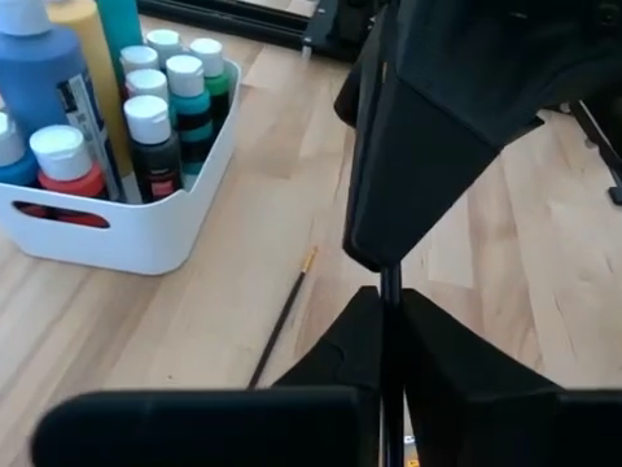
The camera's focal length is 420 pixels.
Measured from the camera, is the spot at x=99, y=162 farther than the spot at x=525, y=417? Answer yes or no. yes
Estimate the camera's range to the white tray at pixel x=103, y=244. 11.8 inches
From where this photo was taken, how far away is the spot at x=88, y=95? 11.1 inches
